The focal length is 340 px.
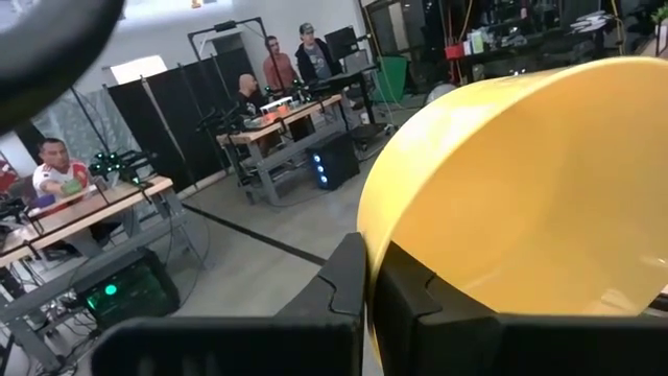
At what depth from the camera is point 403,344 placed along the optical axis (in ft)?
0.224

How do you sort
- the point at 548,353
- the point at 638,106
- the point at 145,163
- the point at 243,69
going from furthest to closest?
the point at 243,69
the point at 145,163
the point at 638,106
the point at 548,353

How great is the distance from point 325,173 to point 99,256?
1.952 metres

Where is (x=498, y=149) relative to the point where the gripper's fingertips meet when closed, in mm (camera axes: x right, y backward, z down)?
(53, -21, -35)

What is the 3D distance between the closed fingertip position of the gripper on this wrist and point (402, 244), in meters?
0.031

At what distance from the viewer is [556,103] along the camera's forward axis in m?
0.116

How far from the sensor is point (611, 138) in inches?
4.73

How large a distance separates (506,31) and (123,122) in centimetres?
458.7

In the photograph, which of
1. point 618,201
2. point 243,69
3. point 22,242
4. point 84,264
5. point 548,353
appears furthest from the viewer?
point 243,69

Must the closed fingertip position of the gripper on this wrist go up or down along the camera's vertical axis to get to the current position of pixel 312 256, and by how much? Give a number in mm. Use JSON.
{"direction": "down", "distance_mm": 456}

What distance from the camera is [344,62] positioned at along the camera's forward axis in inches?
148.45

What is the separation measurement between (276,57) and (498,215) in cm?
424.1

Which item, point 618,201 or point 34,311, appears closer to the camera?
point 618,201

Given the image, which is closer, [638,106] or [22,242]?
[638,106]

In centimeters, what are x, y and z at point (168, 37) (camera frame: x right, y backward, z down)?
(-212.4, -424.8, -195.6)

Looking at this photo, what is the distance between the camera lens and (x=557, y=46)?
346.8 cm

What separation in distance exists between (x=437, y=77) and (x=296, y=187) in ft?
8.356

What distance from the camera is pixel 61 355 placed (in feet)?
7.268

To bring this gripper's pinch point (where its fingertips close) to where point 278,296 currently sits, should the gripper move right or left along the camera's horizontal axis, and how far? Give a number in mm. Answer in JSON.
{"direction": "left", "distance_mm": 387}

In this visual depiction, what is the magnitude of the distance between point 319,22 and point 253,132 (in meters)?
2.445

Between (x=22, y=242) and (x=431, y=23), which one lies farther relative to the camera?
(x=431, y=23)

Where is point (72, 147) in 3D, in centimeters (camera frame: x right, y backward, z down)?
(-276.9, -351.3, -45.9)

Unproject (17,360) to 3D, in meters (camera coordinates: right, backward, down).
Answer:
(-2.062, -2.173, 1.095)

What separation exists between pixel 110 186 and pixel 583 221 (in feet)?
10.286

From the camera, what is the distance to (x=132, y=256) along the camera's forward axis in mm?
2316

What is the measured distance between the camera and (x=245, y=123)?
338.2 cm

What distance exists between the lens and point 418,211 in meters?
0.135
